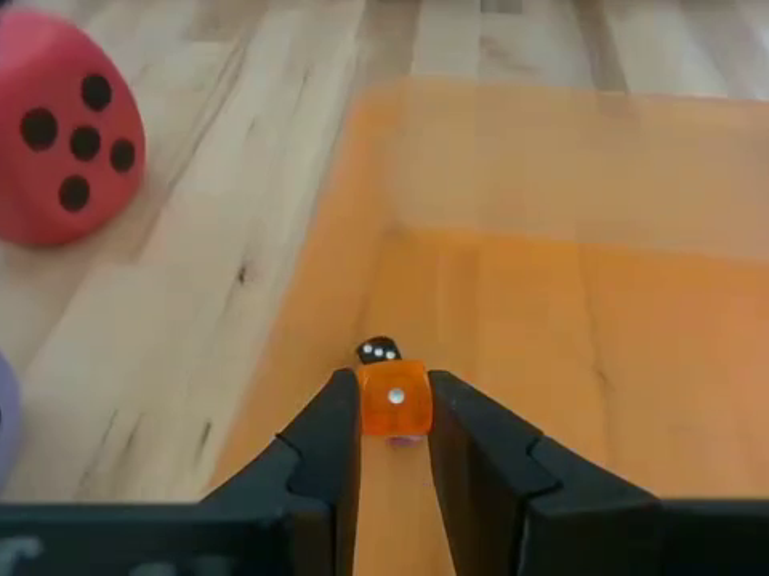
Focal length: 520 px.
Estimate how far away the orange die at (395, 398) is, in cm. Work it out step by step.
Real span ≈ 1.5 cm
Edge pixels: (392, 362), (399, 435)
Span in the image = sqrt((399 - 392)^2 + (435 - 362)^2) = 73 px
Depth = focal length * real span / span in the image = 520 * 1.5 / 73 = 10.7 cm
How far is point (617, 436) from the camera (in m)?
0.175
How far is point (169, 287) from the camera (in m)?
0.231
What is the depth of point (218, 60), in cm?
35.9
